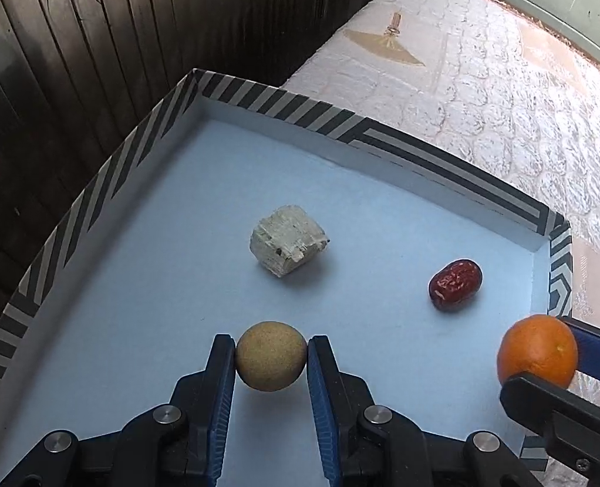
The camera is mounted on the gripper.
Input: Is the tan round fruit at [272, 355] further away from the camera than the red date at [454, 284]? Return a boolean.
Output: False
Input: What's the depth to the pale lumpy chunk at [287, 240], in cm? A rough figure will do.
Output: 15 cm or so.
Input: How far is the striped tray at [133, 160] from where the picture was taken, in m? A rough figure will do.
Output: I'd estimate 0.16 m.
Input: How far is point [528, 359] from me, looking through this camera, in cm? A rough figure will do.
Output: About 10 cm.
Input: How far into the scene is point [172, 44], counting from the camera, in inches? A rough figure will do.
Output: 10 in, roughly.
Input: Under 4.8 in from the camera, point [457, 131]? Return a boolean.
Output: False
